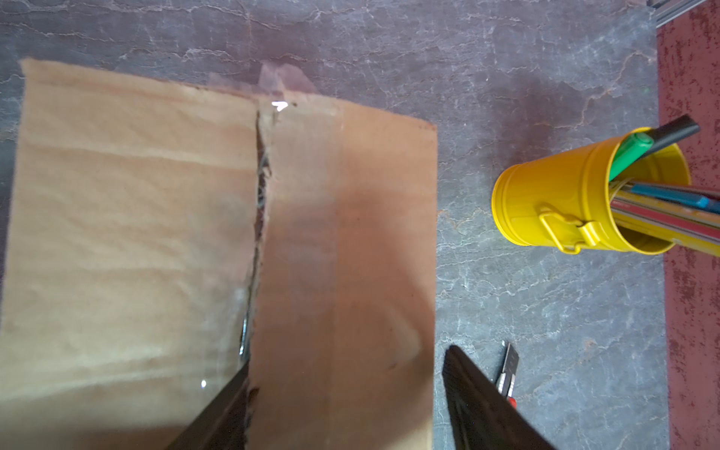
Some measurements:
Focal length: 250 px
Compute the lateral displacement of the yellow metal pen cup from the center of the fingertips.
right by 17.8 cm
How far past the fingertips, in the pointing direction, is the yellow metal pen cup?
14.8 cm
